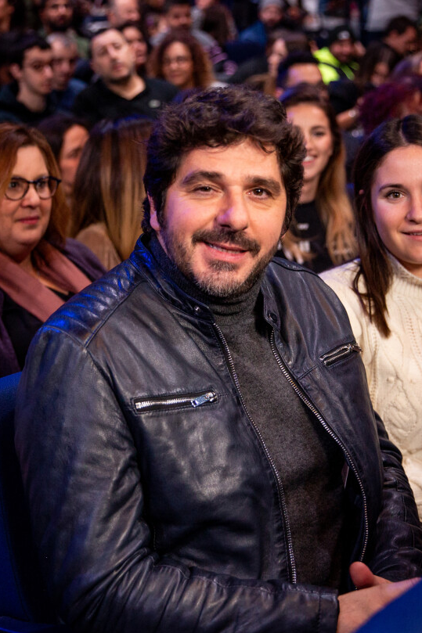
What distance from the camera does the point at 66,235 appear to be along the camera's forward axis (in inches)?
120

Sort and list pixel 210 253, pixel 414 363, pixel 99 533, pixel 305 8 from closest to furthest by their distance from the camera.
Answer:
pixel 99 533
pixel 210 253
pixel 414 363
pixel 305 8

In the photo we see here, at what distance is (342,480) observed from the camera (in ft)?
5.45

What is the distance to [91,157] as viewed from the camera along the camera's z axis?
321cm

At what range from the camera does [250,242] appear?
5.03ft

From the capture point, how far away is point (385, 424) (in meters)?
2.05

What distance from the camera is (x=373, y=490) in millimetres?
1652

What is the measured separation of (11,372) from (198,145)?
43.1 inches

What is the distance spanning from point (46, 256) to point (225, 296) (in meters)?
1.41

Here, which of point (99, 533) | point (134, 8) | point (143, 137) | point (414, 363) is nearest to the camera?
point (99, 533)

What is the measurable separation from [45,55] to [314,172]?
2.72 metres

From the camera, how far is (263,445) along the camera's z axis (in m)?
1.48

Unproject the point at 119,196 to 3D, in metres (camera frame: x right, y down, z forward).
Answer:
(-0.38, -0.50, 3.11)

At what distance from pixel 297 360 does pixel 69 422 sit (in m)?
0.55

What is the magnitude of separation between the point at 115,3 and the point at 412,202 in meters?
6.43

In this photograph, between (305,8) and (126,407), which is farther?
(305,8)

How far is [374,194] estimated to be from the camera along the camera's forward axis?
2181 millimetres

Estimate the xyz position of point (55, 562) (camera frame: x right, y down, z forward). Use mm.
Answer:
(-268, 425, 1290)

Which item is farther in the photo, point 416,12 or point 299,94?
point 416,12

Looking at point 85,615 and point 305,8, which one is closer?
point 85,615

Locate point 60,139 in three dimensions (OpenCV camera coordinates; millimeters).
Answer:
(-802, -944, 3966)

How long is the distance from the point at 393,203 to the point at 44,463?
51.4 inches

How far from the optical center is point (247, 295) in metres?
1.60
